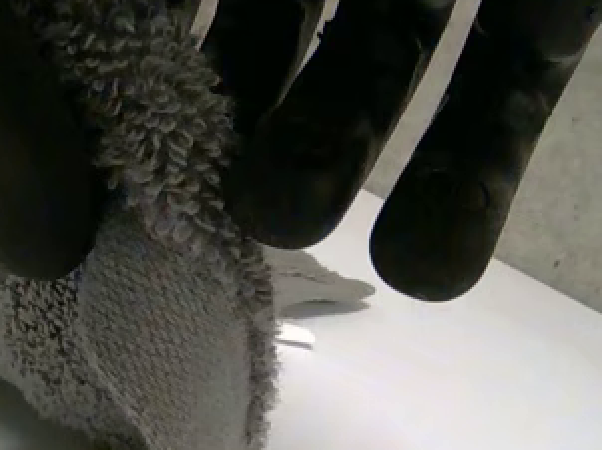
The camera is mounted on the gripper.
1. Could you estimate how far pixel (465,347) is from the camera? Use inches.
16.9
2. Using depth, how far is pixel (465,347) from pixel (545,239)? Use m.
0.233
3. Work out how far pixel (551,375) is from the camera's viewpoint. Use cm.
45.5
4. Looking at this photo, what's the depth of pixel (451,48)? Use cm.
62.0
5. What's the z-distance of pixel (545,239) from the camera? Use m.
0.635
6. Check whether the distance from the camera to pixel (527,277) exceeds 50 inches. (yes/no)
No.
